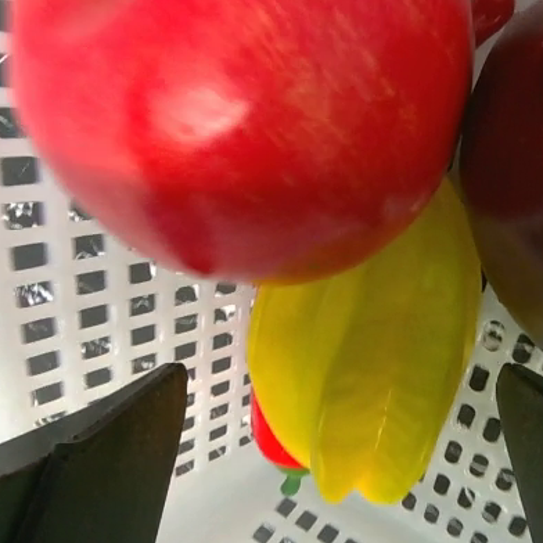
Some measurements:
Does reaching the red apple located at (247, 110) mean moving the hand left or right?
left
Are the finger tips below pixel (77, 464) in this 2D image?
no
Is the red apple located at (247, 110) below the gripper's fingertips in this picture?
no
